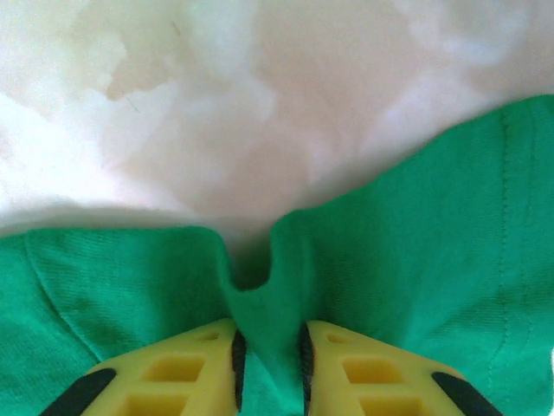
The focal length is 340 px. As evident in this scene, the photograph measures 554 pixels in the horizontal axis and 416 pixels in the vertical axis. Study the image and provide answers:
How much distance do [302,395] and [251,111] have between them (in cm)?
7.5

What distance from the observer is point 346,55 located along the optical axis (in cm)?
7.6

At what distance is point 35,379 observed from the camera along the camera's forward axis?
80 mm

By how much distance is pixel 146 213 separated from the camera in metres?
0.079

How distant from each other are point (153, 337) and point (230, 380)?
0.022 metres

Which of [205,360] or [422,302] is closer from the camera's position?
[205,360]

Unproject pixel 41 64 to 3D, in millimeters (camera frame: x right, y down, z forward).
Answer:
(-45, -29, 66)

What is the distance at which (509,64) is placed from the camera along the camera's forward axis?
3.28 inches

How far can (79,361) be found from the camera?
81 millimetres

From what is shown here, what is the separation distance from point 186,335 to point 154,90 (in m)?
0.055

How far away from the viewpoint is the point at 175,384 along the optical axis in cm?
6.0

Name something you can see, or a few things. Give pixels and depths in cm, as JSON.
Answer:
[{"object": "dark green t-shirt", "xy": [415, 260], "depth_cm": 8.9}]

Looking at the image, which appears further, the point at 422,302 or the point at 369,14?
the point at 422,302

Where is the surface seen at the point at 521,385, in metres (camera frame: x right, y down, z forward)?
(0.085, 0.059, 0.115)

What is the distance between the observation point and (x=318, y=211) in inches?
3.27

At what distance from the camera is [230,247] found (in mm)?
85

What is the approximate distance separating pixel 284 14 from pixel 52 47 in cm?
4.7
